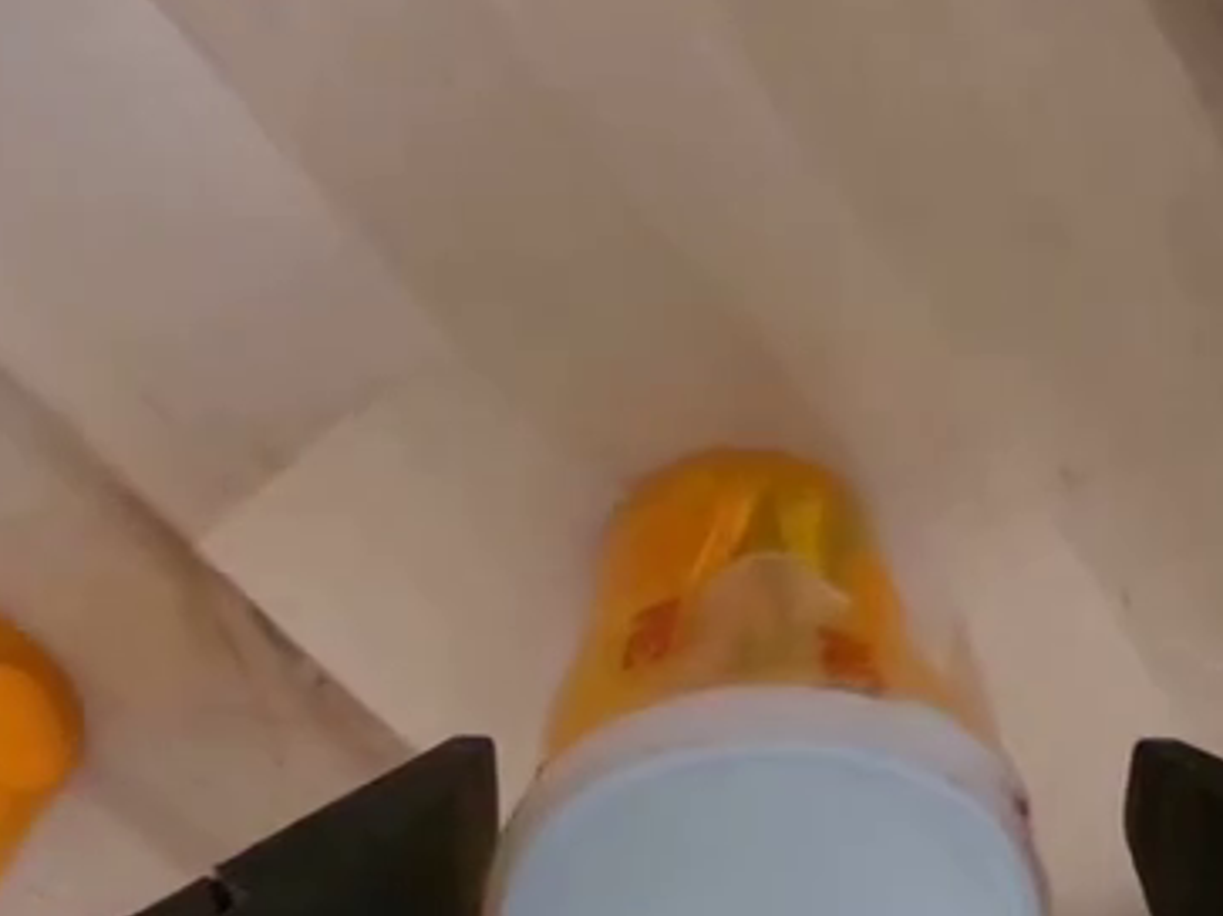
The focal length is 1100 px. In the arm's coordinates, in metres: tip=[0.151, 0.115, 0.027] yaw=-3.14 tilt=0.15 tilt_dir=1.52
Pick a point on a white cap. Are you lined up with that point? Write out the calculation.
White cap: at (766, 873)
Spot straight below the gripper: (827, 778)
Offset right in the image ≈ -0.007 m
Offset up in the image ≈ 0.007 m, after correcting for the viewing angle (in raw pixels, the point is below the landing spot)
Image right, in the arm's axes = (cos(yaw), sin(yaw)) = (cos(-3.14), sin(-3.14)) = (-1.000, -0.002)
Image up, in the arm's axes = (-sin(yaw), cos(yaw)) = (0.002, -1.000)
Move = offset right × image right + offset up × image up = -0.007 × (-1.000, -0.002) + 0.007 × (0.002, -1.000) = (0.007, -0.007) m
New position = tip + move = (0.151, 0.115) + (0.007, -0.007) = (0.158, 0.108) m
Distance to move = √(0.007² + (-0.007)²) = 0.010 m
Lined up (within 0.02 m)? 0.010 < 0.02, so yes
